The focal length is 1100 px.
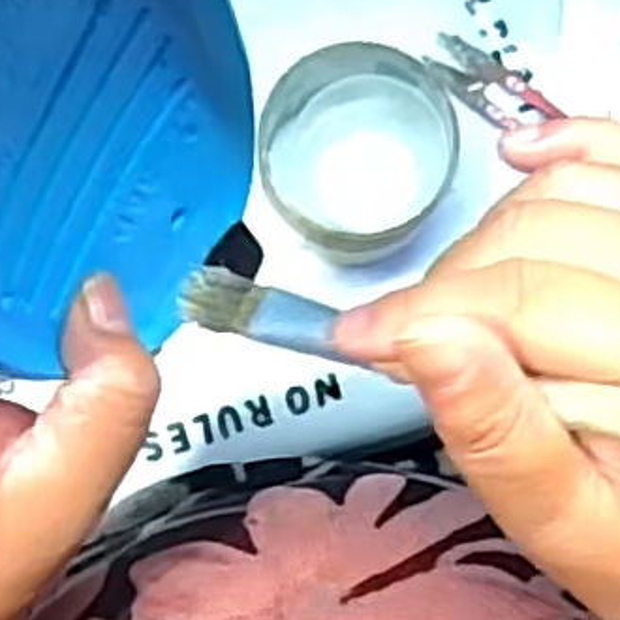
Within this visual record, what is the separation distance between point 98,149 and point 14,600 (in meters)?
0.108

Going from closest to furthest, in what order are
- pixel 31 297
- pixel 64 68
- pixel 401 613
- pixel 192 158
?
1. pixel 64 68
2. pixel 31 297
3. pixel 192 158
4. pixel 401 613

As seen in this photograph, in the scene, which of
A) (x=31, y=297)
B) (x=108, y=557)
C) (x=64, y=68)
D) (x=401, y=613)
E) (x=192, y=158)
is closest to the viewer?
(x=64, y=68)

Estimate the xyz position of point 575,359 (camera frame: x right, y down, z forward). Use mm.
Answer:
(53, 10, 220)

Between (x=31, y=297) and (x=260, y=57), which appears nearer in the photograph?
(x=31, y=297)

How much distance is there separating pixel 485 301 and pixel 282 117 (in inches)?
10.45

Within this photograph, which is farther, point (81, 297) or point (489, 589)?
point (489, 589)

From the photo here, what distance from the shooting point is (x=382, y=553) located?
1.092ft

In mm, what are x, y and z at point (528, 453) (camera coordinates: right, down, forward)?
(44, 29, 219)

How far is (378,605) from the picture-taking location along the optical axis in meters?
0.315

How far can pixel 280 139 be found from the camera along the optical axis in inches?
18.83

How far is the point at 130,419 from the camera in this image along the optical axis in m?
0.250

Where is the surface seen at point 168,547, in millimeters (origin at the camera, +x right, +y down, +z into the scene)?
(-46, 77, 355)

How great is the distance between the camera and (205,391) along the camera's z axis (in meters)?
0.489

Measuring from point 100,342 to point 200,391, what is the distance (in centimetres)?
24.1

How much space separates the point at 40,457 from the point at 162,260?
62 millimetres

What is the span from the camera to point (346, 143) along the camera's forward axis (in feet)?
1.628

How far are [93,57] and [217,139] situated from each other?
59 mm

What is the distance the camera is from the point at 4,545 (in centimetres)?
24.8

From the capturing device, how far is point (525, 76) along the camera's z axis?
0.512 metres

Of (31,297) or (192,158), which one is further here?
(192,158)

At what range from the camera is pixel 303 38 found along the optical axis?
505 mm
